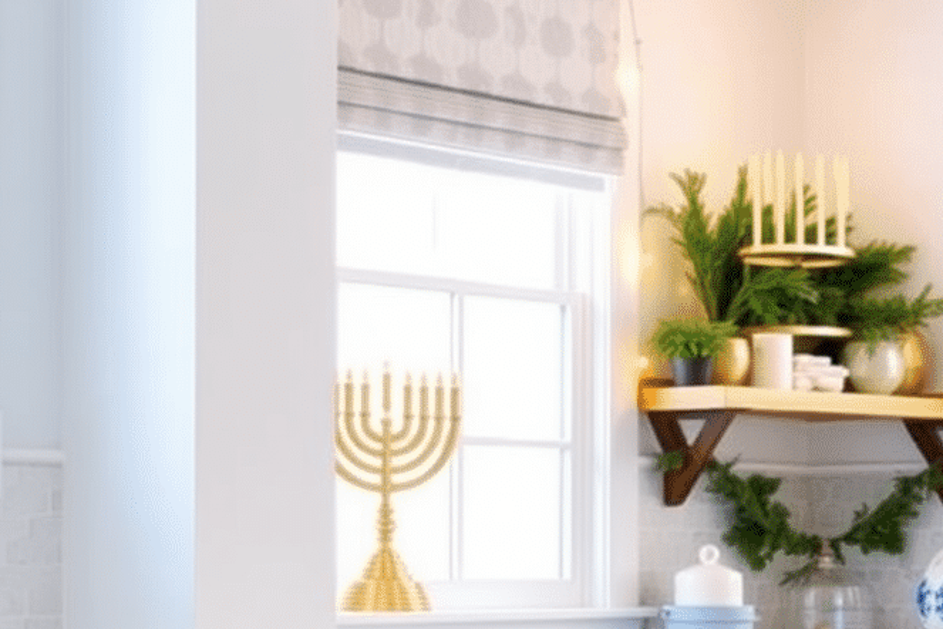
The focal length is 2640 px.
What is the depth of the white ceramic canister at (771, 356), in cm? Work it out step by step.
Edges: (771, 330), (771, 389)
True size ≈ 10.0 cm
Size in pixels = 389 - 330 = 59 px
Distance from the camera = focal length * true size / size in pixels = 2640 * 10.0 / 59 = 447.5 cm
